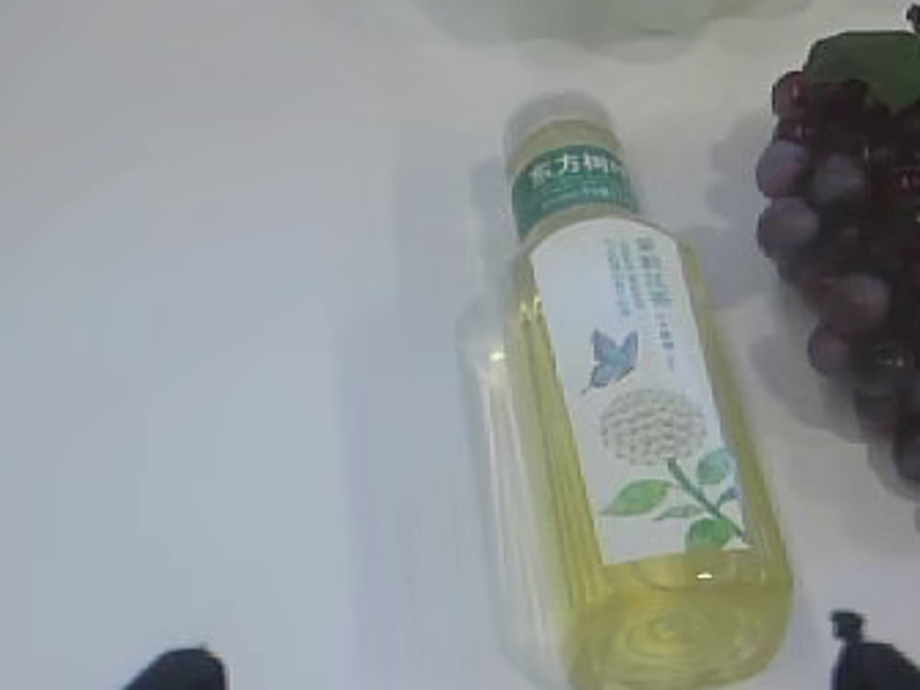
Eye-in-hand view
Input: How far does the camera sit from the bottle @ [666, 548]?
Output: 33.8 cm.
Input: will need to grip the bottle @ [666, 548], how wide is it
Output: 5.9 cm.
